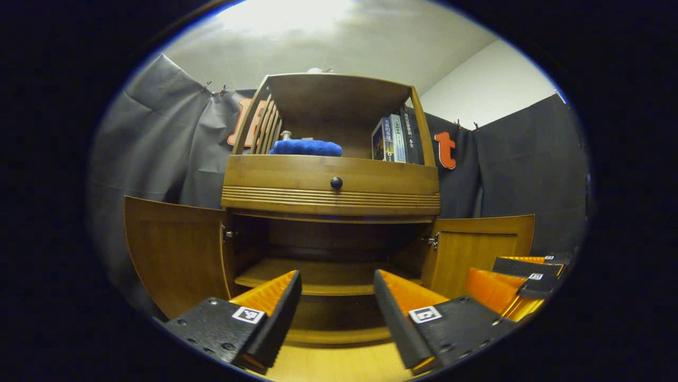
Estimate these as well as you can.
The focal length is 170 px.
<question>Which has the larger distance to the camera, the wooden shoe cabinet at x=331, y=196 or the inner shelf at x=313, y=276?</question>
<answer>inner shelf</answer>
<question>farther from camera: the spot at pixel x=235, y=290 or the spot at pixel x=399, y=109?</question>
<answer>spot at pixel x=399, y=109</answer>
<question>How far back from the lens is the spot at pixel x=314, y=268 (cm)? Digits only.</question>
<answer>52.3</answer>
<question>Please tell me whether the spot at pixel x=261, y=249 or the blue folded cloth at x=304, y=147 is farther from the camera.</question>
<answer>spot at pixel x=261, y=249</answer>
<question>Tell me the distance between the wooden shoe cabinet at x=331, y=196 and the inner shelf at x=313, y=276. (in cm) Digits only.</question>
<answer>30.2</answer>
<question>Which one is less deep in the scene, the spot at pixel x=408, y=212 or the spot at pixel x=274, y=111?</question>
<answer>spot at pixel x=408, y=212</answer>
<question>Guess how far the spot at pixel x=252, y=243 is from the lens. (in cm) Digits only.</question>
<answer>48.5</answer>
